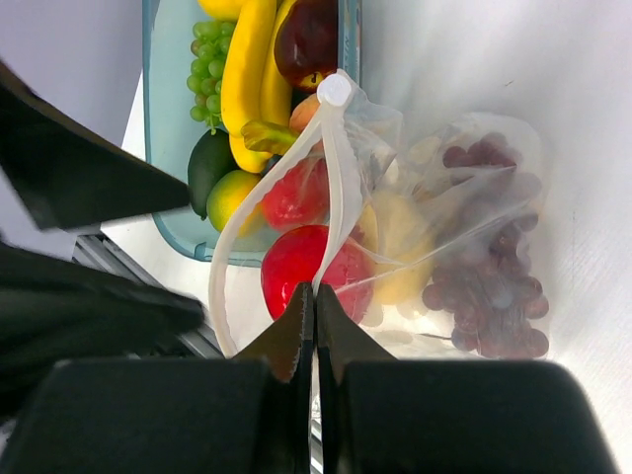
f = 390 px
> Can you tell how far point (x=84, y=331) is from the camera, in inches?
4.7 inches
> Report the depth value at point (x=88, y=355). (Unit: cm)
12.7 centimetres
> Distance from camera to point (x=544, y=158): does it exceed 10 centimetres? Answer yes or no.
Yes
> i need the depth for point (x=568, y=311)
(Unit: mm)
314 millimetres
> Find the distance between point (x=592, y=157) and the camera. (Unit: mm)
298 millimetres
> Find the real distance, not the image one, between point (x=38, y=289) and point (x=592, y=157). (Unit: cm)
35.7 centimetres
